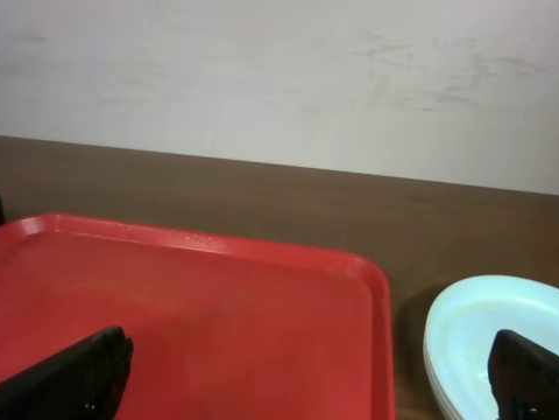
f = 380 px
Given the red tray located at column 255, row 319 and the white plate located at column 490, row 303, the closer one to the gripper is the red tray.
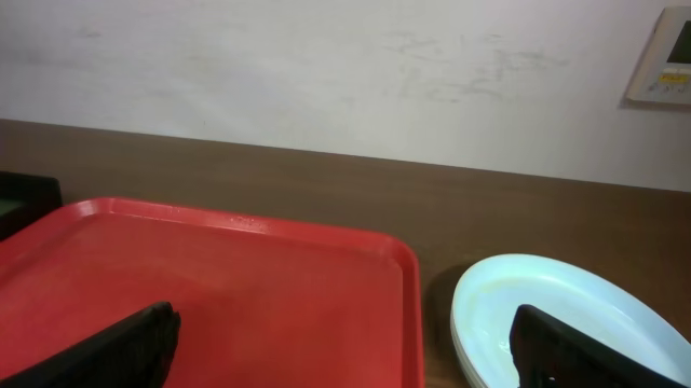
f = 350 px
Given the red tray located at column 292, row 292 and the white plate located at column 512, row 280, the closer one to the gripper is the red tray.
